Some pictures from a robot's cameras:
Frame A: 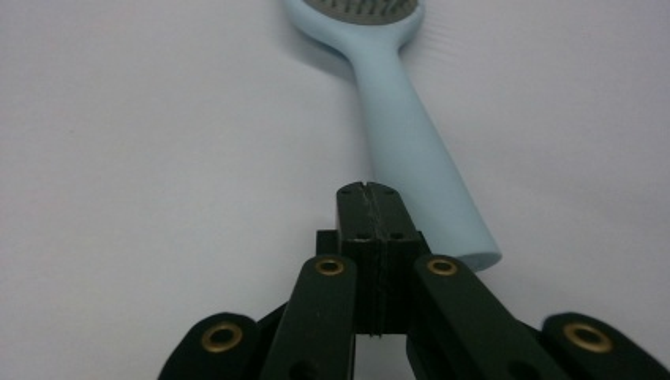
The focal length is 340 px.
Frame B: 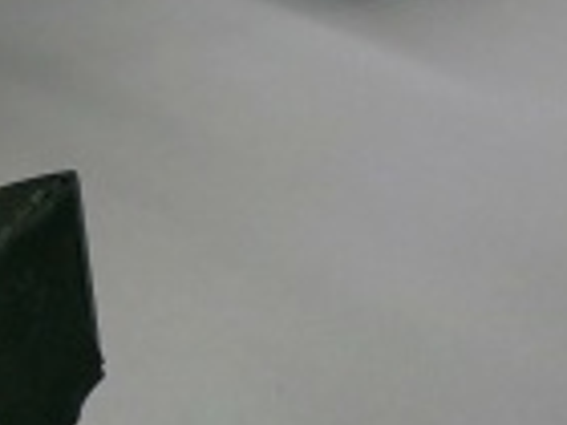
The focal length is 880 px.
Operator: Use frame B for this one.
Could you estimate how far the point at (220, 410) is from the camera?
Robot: Its depth is about 183 millimetres.
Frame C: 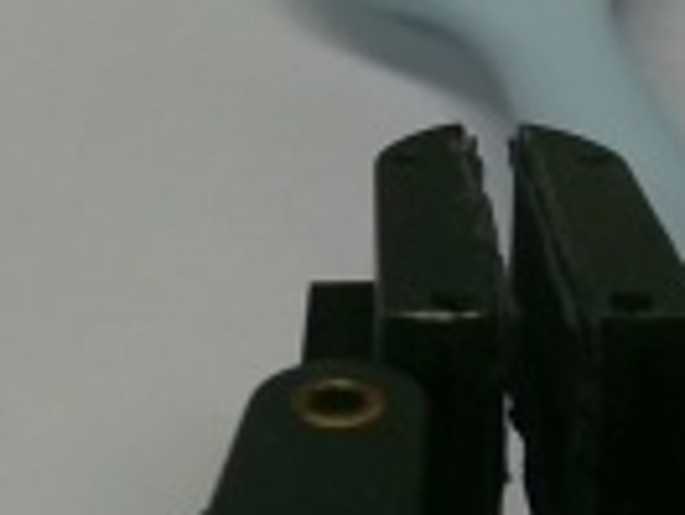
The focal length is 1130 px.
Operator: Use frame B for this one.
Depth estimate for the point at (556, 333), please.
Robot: About 183 millimetres.
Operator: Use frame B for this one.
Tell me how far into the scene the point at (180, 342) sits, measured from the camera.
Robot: 198 millimetres, roughly.
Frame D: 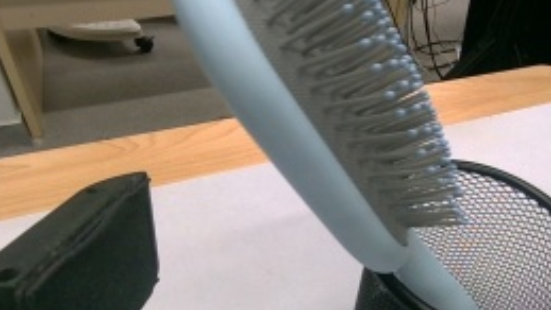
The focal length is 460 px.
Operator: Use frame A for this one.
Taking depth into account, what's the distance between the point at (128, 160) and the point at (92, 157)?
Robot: Roughly 15 millimetres in a straight line.
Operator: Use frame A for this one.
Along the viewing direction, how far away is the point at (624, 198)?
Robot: Around 135 millimetres.
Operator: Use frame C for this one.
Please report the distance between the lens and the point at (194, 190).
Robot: I'd say 185 millimetres.
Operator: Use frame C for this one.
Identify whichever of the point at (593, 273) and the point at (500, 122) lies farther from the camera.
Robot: That would be the point at (500, 122).
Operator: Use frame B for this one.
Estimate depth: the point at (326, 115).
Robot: The depth is 247 millimetres.
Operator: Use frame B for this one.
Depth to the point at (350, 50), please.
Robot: Estimated at 268 millimetres.
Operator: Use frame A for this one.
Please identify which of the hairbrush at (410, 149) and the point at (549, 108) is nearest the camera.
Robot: The hairbrush at (410, 149), by the look of it.
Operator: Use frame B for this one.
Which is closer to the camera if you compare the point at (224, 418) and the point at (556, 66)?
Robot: Closer: the point at (224, 418)
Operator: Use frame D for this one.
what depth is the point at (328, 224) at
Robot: Approximately 121 millimetres.
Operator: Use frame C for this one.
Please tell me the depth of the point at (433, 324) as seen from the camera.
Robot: Roughly 77 millimetres.
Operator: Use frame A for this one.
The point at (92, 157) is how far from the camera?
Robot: That's 135 millimetres.
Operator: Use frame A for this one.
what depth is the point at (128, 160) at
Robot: 135 millimetres or so.
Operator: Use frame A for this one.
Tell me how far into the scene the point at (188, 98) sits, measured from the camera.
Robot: Approximately 153 millimetres.
